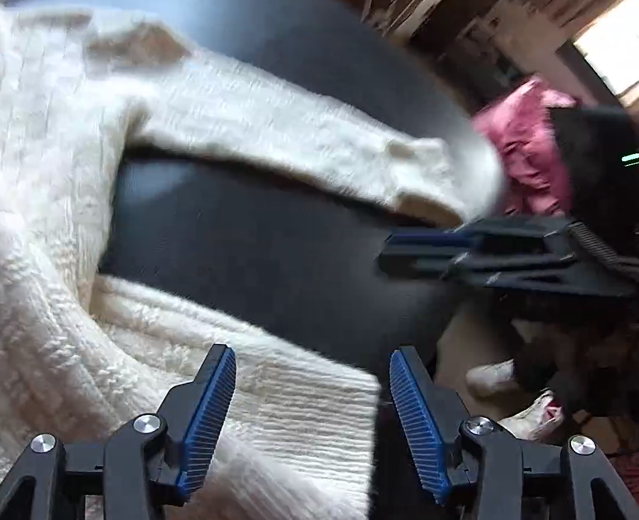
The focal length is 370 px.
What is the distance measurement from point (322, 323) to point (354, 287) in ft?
0.135

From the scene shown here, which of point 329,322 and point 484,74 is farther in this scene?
point 484,74

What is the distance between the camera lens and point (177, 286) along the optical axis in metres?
0.195

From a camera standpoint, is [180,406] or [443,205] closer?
[180,406]

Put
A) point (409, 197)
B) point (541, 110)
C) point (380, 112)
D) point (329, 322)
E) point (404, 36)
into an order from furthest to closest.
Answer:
point (404, 36)
point (541, 110)
point (380, 112)
point (409, 197)
point (329, 322)

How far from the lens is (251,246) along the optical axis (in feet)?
0.758

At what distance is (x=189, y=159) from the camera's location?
238 millimetres

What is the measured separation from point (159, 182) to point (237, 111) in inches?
3.96

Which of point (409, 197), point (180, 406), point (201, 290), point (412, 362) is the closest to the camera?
point (180, 406)

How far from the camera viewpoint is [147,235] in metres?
0.199

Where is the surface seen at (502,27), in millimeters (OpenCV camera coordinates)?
(1320, -1643, 1972)

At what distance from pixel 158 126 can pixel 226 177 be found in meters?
0.065

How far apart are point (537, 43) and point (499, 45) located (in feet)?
1.002

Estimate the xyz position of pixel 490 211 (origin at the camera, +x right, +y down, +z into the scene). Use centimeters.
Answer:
(21.5, -6.0, 42.1)

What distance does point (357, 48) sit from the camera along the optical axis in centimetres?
46.4

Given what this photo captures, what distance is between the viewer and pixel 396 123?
0.399 m

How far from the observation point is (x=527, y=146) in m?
0.804

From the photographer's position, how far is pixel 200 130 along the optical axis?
249 mm

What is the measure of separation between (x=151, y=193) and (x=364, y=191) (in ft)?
0.567

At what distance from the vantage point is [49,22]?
21.7 centimetres

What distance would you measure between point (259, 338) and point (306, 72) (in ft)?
0.975

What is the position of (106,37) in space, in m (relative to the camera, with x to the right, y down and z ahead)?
(-0.183, -0.191, 0.233)

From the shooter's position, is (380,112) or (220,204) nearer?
(220,204)
